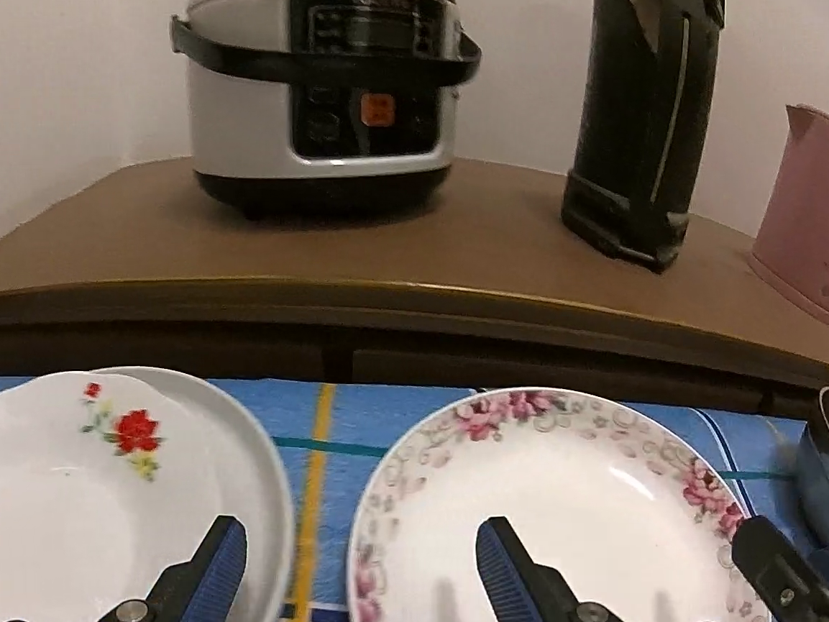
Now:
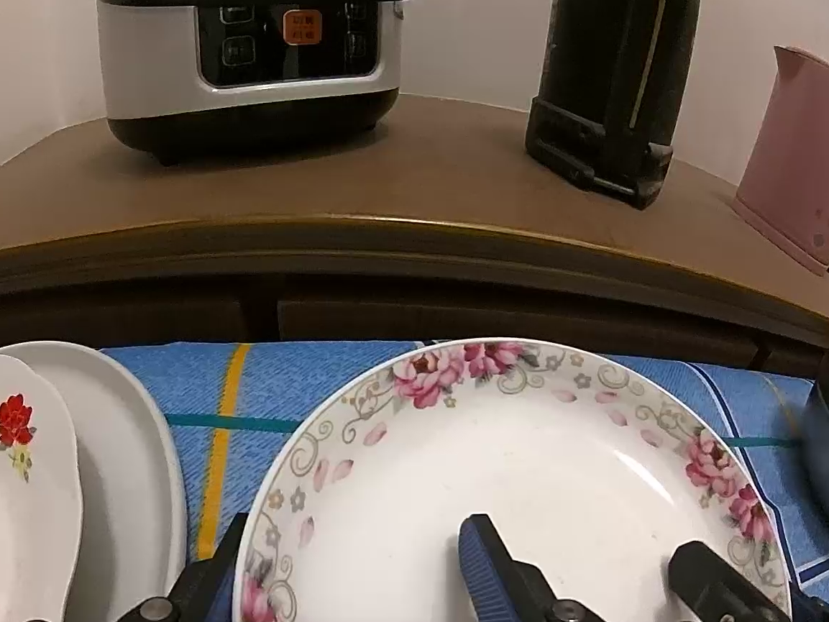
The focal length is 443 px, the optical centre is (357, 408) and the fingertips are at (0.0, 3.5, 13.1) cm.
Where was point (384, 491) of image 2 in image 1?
[449, 502]
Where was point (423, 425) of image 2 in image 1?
[478, 453]
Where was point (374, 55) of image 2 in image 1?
[435, 135]
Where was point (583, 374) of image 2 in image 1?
[601, 417]
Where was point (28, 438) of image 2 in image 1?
[152, 446]
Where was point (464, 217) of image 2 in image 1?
[510, 286]
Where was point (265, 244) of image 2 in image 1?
[349, 304]
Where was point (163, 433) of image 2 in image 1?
[272, 450]
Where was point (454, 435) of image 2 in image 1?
[501, 461]
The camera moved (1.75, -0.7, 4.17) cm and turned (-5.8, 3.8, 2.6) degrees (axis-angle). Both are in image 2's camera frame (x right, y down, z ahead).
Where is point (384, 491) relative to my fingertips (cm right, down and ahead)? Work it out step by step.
Same point in image 1: (449, 502)
Lens distortion: small
Corrected for the turn = (449, 502) rotated by (5.8, -3.8, -2.6) degrees = (421, 452)
Shift in y = 452 - 491 = -39 px
Pixels from centre = 452 - 408 = 44 px
Depth = (focal length * move down - pixels from centre * move ahead) / shift = (443 * (-0.7) - 44 * 4.17) / (-39) = (-310.1 - 183.48) / (-39) = -493.58 / (-39) = 12.7 cm
Right of the camera = (x - centre x) * depth / focal length = (384 - 357) * 12.7 / 443 = 0.8 cm
Down from the camera = (y - centre y) * depth / focal length = (491 - 408) * 12.7 / 443 = 2.4 cm
From the fingertips = (right, down, depth) - fingertips = (0.8, 2.4, 12.7) - (0.0, 3.5, 13.1) = (0.8, -1.1, -0.4) cm
Between the fingers? maybe
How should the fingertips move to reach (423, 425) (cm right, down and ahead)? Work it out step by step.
Same point in image 1: (478, 453)
Lens distortion: too large to triangulate
Estimated depth ~ 14.5 cm
Right of the camera = (x - centre x) * depth / focal length = (423 - 357) * 14.5 / 443 = 2.2 cm
Down from the camera = (y - centre y) * depth / focal length = (425 - 408) * 14.5 / 443 = 0.6 cm
From the fingertips = (right, down, depth) - fingertips = (2.2, 0.6, 14.5) - (0.0, 3.5, 13.1) = (2.2, -2.9, 1.4) cm
Between the fingers? no
